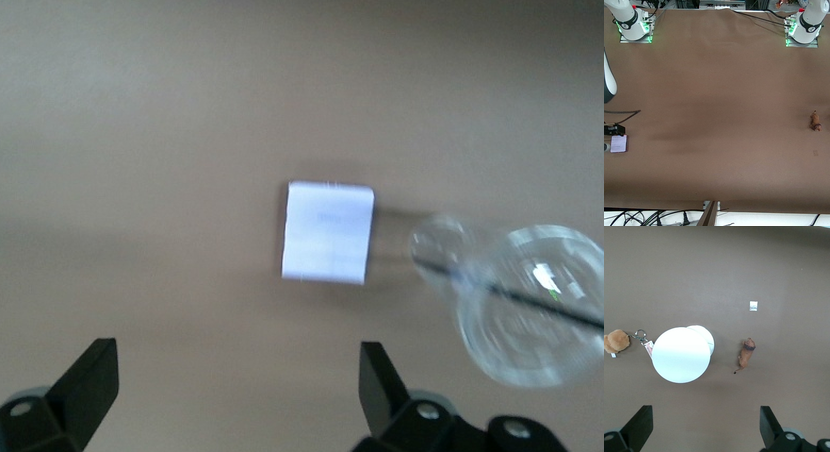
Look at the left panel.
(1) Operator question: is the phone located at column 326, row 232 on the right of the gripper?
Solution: yes
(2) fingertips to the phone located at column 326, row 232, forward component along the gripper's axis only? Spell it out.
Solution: twenty centimetres
